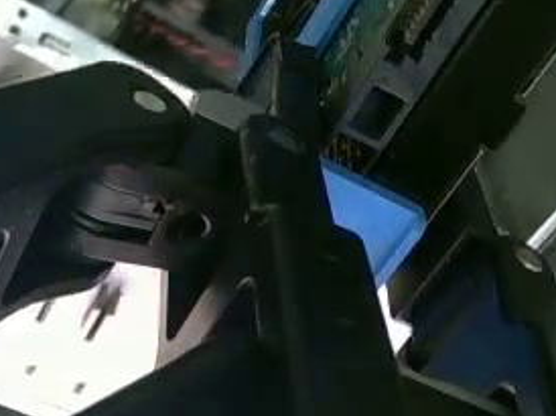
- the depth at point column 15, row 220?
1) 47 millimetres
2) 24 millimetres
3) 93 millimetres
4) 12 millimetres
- 3)
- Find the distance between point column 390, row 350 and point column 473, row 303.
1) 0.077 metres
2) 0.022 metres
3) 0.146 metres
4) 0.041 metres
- 4)
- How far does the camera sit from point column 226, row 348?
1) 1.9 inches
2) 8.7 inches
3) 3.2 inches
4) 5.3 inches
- 3)
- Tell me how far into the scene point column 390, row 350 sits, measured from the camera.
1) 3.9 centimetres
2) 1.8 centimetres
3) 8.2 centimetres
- 3)
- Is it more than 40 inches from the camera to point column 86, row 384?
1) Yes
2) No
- 2)
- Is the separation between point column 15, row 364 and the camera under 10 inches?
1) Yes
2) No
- 2)
